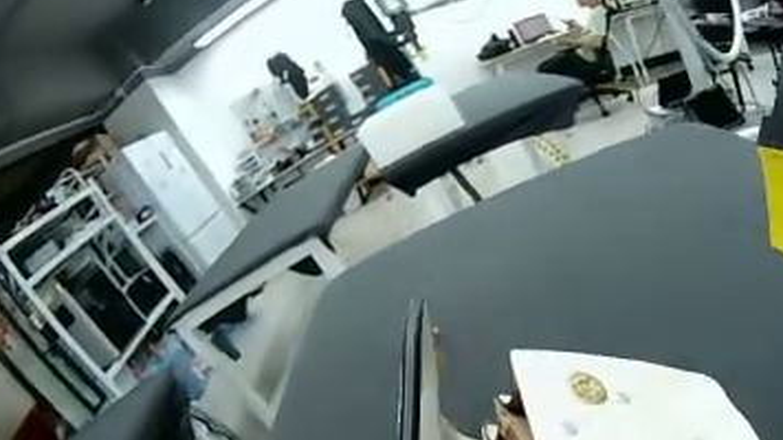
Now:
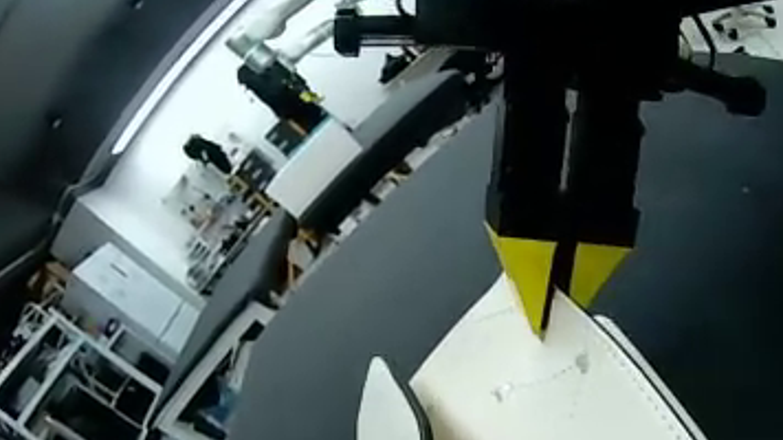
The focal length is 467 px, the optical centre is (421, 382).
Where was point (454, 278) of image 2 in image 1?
[600, 314]
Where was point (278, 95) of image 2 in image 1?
[377, 40]
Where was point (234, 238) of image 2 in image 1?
[288, 163]
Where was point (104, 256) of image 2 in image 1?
[156, 143]
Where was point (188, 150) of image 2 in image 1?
[270, 65]
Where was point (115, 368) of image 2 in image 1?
[136, 255]
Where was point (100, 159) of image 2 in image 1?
[180, 48]
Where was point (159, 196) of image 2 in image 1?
[227, 101]
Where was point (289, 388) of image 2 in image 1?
[381, 353]
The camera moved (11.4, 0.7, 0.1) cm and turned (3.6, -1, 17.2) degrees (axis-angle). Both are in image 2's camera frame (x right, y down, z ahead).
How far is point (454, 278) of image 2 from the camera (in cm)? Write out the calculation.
Match in image 1: (600, 314)
Lens distortion: too large to triangulate
Estimated depth: about 38.0 cm
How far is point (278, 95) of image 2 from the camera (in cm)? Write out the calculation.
Match in image 1: (377, 40)
Lens distortion: too large to triangulate
Estimated depth: about 384.3 cm
